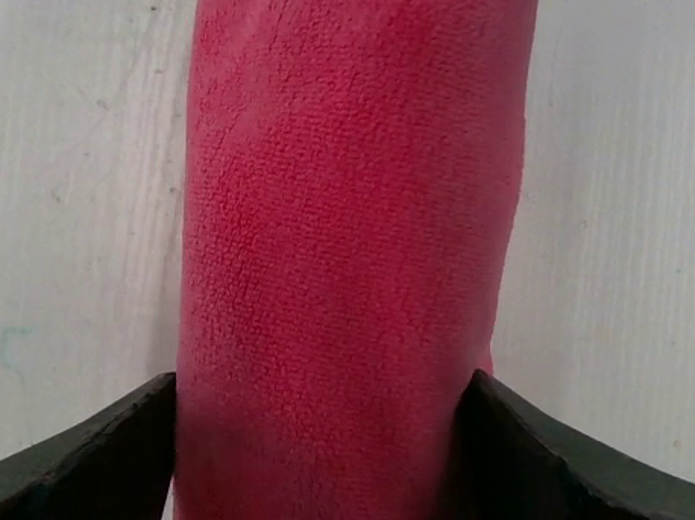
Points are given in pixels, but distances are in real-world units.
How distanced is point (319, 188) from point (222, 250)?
23 millimetres

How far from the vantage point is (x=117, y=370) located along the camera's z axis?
0.172m

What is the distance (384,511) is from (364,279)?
0.046 metres

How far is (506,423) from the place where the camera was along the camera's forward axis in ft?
0.359

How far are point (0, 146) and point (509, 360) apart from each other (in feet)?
0.539

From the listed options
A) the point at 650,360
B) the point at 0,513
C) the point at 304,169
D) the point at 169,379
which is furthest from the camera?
the point at 650,360

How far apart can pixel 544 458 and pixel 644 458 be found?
0.127m

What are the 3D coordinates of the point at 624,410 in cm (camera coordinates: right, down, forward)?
(9.1, 4.9, 19.0)

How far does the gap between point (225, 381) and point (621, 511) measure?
0.252 ft

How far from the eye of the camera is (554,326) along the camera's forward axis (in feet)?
0.617

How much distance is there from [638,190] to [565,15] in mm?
61

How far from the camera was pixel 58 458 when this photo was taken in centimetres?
9.1

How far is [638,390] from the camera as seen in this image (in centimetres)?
19.1

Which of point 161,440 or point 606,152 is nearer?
point 161,440

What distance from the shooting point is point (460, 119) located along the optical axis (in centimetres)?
11.6

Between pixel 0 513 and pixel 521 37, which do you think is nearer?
pixel 0 513

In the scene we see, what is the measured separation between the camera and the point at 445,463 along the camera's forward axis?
0.119m

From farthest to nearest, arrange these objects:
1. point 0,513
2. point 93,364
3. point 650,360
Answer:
point 650,360
point 93,364
point 0,513

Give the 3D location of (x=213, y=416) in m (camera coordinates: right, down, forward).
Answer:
(-0.027, 0.032, 0.119)

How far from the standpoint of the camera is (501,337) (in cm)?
18.6

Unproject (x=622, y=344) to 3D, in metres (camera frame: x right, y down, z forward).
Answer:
(0.090, 0.028, 0.191)

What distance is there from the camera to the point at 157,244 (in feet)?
0.572

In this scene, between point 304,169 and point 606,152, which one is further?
point 606,152
